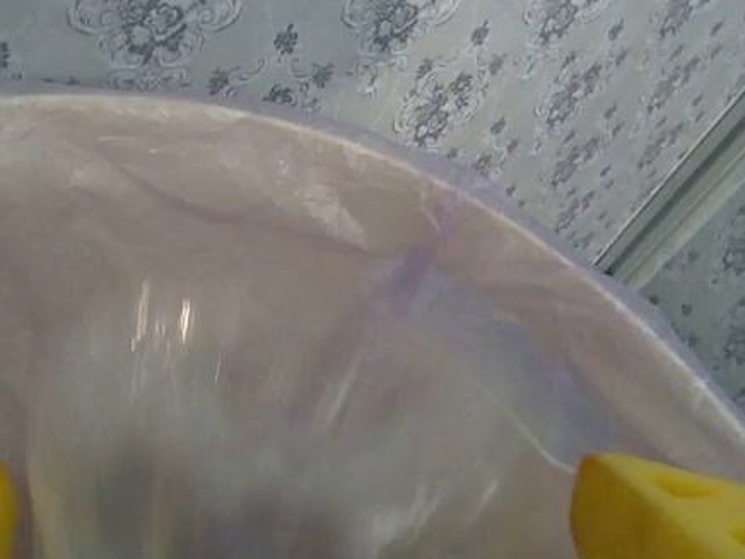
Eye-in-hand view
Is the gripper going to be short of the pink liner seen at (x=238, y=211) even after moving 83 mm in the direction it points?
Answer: Yes.
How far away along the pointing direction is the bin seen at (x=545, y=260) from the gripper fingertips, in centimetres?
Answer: 9.6 cm.
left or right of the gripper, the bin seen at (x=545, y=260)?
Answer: Right.
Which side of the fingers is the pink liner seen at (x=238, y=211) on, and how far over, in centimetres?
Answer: 1.5 cm left.
